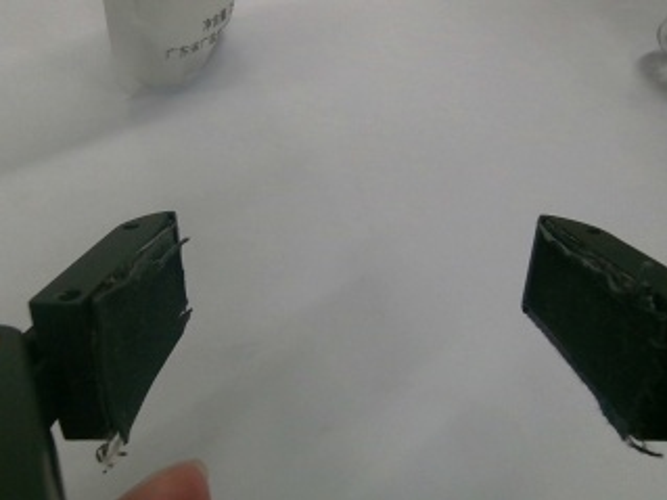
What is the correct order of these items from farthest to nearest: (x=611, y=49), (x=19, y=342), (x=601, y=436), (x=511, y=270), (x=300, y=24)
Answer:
1. (x=611, y=49)
2. (x=300, y=24)
3. (x=511, y=270)
4. (x=601, y=436)
5. (x=19, y=342)

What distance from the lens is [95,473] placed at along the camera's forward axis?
0.123 metres

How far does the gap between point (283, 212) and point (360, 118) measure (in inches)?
2.91

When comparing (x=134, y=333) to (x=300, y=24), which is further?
(x=300, y=24)

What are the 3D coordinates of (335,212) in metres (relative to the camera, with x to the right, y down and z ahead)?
(0.001, -0.016, 0.192)

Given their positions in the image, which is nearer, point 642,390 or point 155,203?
point 642,390

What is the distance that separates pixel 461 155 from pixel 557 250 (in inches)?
5.67

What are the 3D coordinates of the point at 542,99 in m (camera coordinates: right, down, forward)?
(0.124, -0.089, 0.270)

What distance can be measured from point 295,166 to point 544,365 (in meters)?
0.129

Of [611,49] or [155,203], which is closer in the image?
[155,203]

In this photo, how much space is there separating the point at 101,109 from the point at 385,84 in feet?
0.469

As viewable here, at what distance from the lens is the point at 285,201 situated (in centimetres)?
18.9

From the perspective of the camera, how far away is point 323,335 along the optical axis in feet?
0.524

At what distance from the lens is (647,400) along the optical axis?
0.075 meters

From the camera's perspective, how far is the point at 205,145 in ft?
0.649

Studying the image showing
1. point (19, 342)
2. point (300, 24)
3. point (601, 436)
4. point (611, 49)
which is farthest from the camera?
point (611, 49)

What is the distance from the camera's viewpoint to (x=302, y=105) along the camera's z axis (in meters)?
0.225

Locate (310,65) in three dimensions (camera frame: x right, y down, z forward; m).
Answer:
(-0.013, -0.099, 0.244)

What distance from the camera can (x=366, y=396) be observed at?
0.495 ft

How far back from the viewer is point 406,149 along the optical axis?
222 millimetres

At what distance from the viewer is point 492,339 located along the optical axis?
0.566 feet

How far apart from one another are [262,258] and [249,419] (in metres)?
0.059

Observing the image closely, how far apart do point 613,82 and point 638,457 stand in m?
0.240
